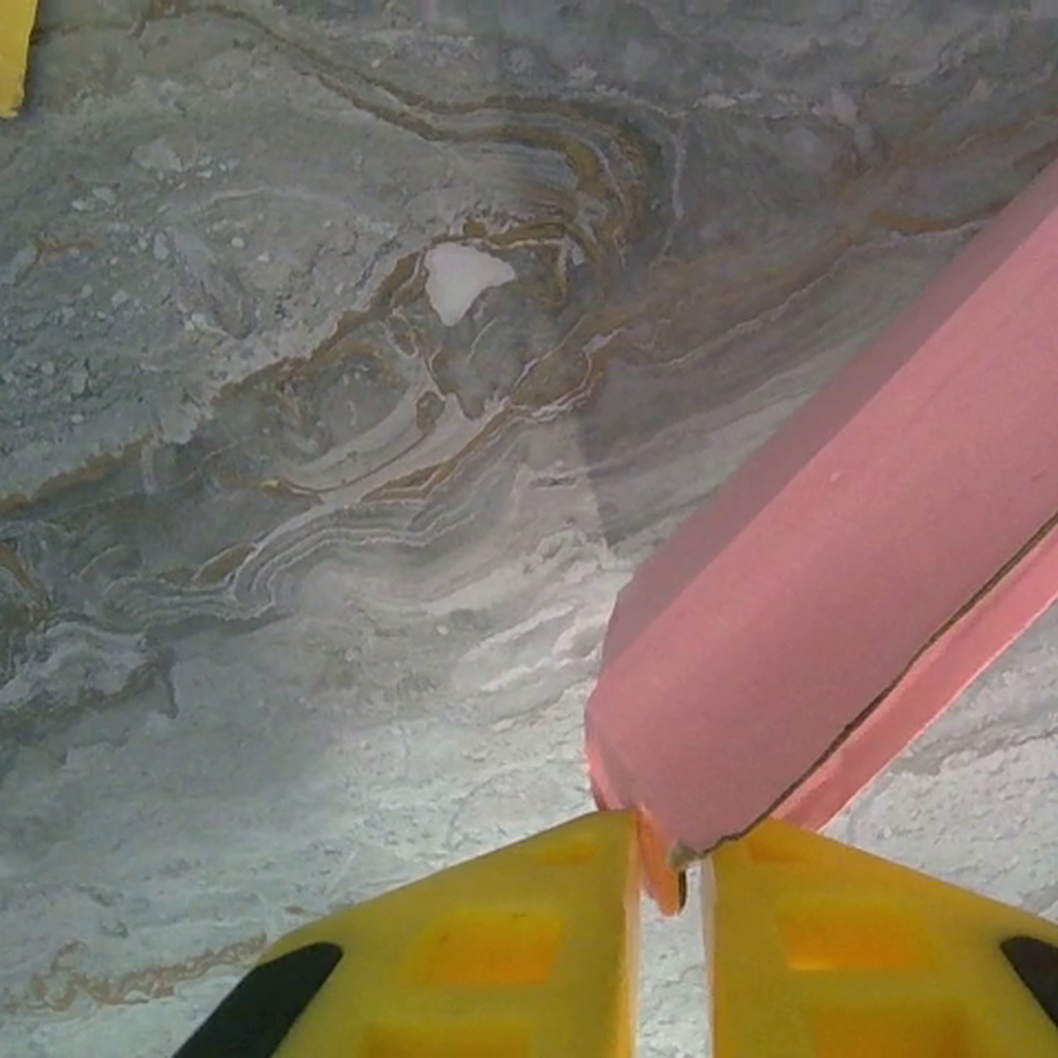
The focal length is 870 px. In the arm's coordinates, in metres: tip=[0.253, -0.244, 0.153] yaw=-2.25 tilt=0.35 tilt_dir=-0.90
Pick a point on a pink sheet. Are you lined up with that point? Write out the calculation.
Pink sheet: pixel (787, 611)
Spot straight below the gripper: (625, 609)
Offset right in the picture ≈ 0.015 m
Offset up in the picture ≈ 0.025 m
Picture right, in the arm's axes = (cos(yaw), sin(yaw)) = (cos(-2.25), sin(-2.25)) = (-0.628, -0.778)
Picture up, in the arm's axes = (-sin(yaw), cos(yaw)) = (0.778, -0.628)
Move = offset right × picture right + offset up × picture up = 0.015 × (-0.628, -0.778) + 0.025 × (0.778, -0.628) = (0.010, -0.027) m
Target = tip + move = (0.253, -0.244) + (0.010, -0.027) = (0.263, -0.271) m
Length of the move = √(0.010² + (-0.027)²) = 0.029 m
Lined up (within 0.02 m)? 0.029 ≥ 0.02, so no
